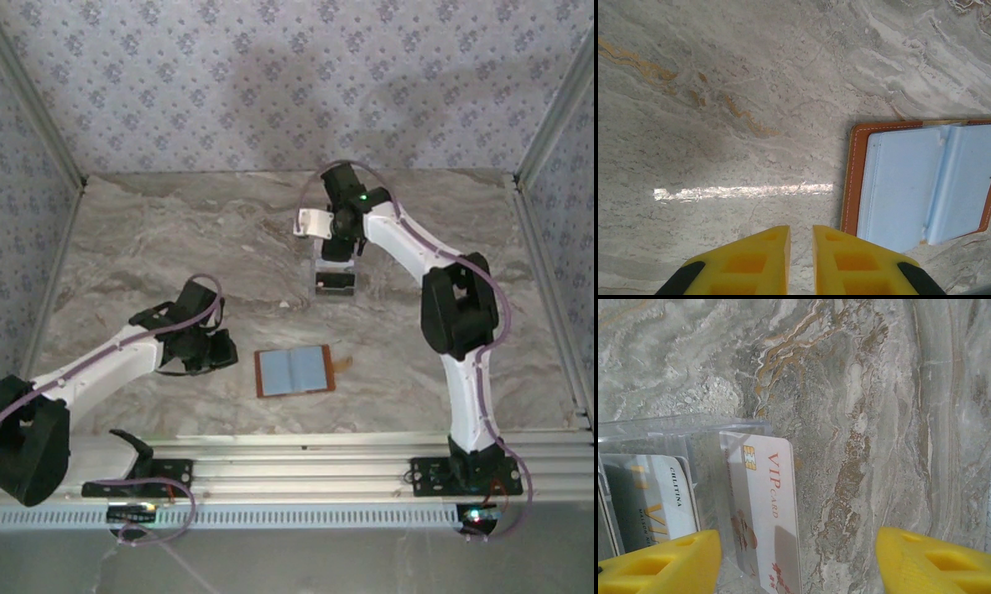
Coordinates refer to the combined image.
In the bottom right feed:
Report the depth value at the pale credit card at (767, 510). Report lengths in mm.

Approximately 108 millimeters.

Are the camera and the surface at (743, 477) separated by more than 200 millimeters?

no

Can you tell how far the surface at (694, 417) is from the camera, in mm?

Around 151 millimeters.

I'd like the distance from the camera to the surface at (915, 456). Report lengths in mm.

Approximately 238 millimeters.

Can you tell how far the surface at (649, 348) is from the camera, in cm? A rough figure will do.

Close to 14 centimeters.

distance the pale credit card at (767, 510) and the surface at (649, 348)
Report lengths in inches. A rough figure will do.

4 inches or so.

